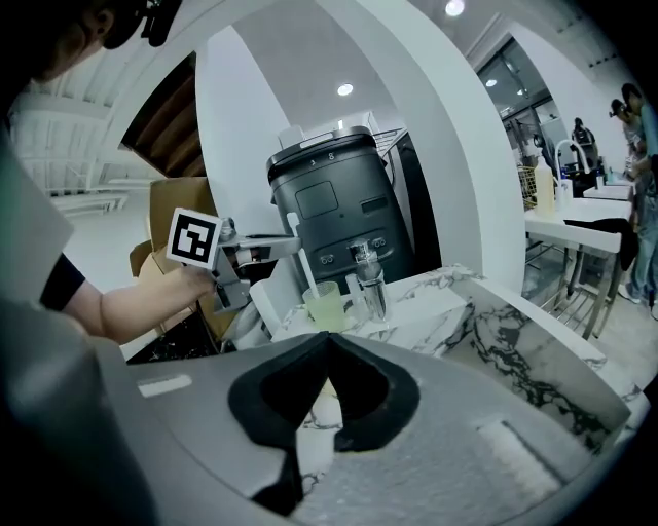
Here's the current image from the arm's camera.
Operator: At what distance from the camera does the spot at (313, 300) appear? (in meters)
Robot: Roughly 0.300 m.
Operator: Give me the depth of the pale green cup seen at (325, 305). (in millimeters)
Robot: It's about 300 mm away.
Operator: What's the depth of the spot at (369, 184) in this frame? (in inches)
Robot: I'd estimate 22.7 in.
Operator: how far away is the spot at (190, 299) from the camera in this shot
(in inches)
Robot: Depth: 6.9 in.
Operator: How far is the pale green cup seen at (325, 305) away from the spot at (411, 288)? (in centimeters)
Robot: It comes to 20.3 cm.
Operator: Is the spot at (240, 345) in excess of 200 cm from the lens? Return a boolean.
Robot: false
